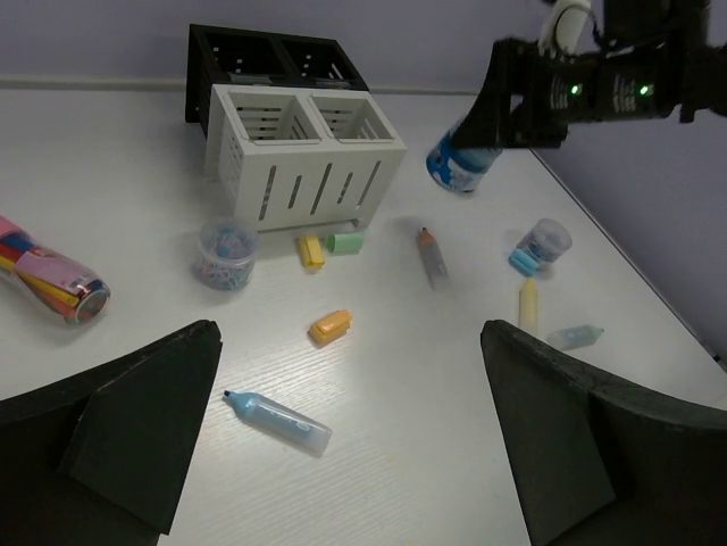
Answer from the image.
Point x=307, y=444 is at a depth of 394 millimetres.
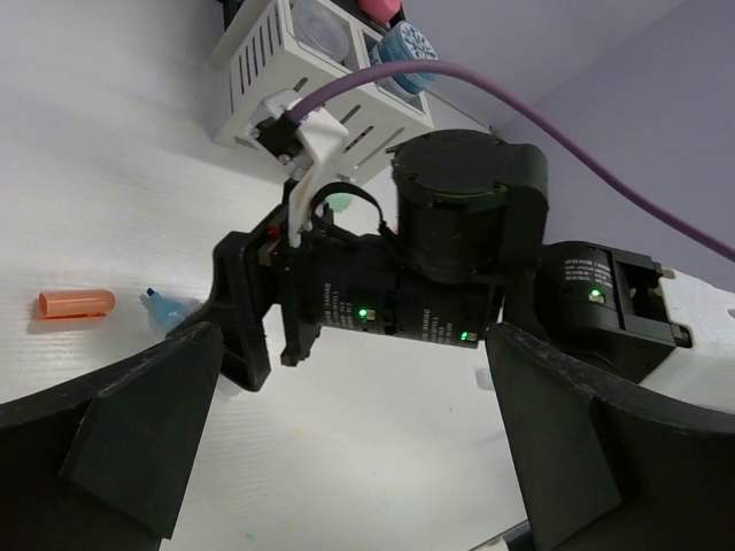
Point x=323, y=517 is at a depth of 363 millimetres.
